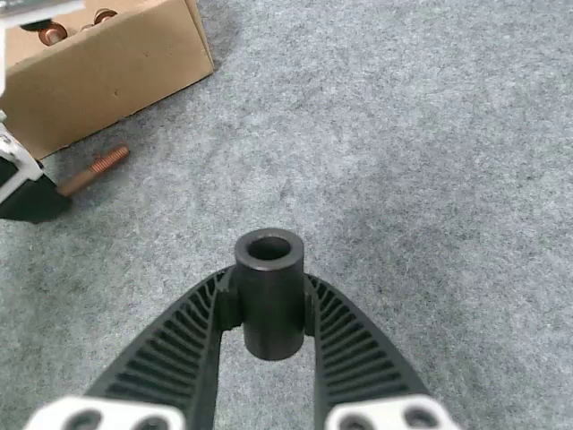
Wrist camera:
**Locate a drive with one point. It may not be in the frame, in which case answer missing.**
missing

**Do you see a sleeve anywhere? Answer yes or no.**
yes

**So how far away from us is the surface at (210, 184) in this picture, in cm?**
26.3

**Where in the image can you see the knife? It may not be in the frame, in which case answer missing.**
missing

